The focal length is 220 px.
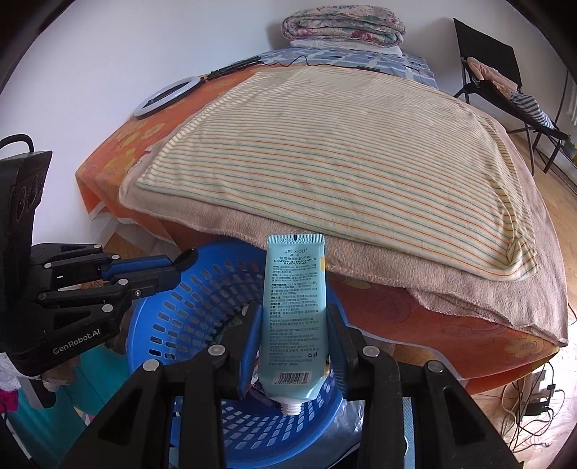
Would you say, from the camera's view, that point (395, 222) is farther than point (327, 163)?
No

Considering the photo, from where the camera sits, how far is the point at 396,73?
0.515m

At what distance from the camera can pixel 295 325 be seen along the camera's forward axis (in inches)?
4.37

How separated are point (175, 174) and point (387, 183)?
247 millimetres

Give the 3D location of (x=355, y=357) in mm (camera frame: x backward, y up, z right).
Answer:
(-74, -40, 24)

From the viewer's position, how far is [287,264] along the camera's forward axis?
136mm

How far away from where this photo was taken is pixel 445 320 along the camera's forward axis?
0.544 feet

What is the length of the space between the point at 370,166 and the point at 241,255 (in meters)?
0.177

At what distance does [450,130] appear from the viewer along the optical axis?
24.8 centimetres

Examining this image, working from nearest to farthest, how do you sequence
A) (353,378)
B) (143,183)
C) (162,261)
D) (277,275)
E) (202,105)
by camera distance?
(353,378)
(277,275)
(162,261)
(143,183)
(202,105)

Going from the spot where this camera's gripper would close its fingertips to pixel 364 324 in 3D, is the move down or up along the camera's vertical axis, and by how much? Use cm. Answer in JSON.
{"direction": "down", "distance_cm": 6.1}

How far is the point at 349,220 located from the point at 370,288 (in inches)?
2.55

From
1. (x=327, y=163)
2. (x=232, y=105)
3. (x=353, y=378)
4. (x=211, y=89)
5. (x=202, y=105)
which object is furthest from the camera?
(x=211, y=89)

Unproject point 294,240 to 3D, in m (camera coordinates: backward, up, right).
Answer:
(-0.146, 0.007, 0.003)

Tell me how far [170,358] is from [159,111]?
2.073ft

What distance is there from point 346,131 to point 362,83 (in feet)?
0.748

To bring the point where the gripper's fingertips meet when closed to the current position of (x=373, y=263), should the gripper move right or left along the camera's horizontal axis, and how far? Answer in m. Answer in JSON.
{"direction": "right", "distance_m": 0.062}

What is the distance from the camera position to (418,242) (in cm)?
15.9

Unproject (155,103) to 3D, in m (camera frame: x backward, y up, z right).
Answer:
(-0.454, 0.432, -0.393)

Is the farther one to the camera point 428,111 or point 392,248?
point 428,111

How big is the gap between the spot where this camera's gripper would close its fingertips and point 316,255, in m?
0.038

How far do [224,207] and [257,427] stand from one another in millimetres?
286

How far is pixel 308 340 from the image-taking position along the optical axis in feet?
0.344

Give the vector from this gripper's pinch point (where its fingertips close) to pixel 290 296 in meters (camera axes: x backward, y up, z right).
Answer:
(0.008, 0.011, -0.001)

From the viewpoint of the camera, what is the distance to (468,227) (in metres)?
0.162

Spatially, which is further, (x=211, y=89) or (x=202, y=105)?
(x=211, y=89)

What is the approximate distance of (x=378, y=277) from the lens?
0.155 m
